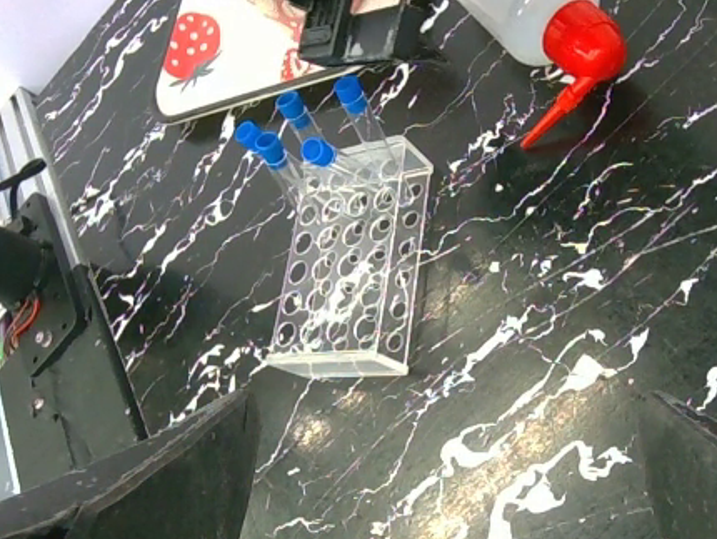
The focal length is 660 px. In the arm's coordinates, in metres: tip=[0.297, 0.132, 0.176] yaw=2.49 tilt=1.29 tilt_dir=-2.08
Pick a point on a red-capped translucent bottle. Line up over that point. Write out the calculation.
Red-capped translucent bottle: pixel (534, 0)
Spot straight below the gripper: (624, 492)
Gap right in the picture ~ -0.007 m
Gap up in the picture ~ 0.241 m
Picture right, in the arm's axes = (cos(yaw), sin(yaw)) = (cos(2.49), sin(2.49)) = (-0.795, 0.606)
Picture up, in the arm's axes = (-sin(yaw), cos(yaw)) = (-0.606, -0.795)
Move = gap right * picture right + gap up * picture up = -0.007 * (-0.795, 0.606) + 0.241 * (-0.606, -0.795) = (-0.140, -0.196) m
New position = tip + move = (0.297, 0.132) + (-0.140, -0.196) = (0.157, -0.064) m
Length of the move = sqrt((-0.140)**2 + (-0.196)**2) = 0.241 m
Lined up before the move (within 0.02 m)? 0.241 >= 0.02, so no
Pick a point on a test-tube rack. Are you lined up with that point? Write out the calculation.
Test-tube rack: pixel (349, 297)
Spot straight below the gripper: (624, 492)
Gap right in the picture ~ -0.154 m
Gap up in the picture ~ 0.126 m
Picture right, in the arm's axes = (cos(yaw), sin(yaw)) = (cos(2.49), sin(2.49)) = (-0.795, 0.606)
Picture up, in the arm's axes = (-sin(yaw), cos(yaw)) = (-0.606, -0.795)
Move = gap right * picture right + gap up * picture up = -0.154 * (-0.795, 0.606) + 0.126 * (-0.606, -0.795) = (0.046, -0.193) m
New position = tip + move = (0.297, 0.132) + (0.046, -0.193) = (0.343, -0.061) m
Length of the move = sqrt(0.046**2 + (-0.193)**2) = 0.198 m
Lined up (within 0.02 m)? 0.198 >= 0.02, so no
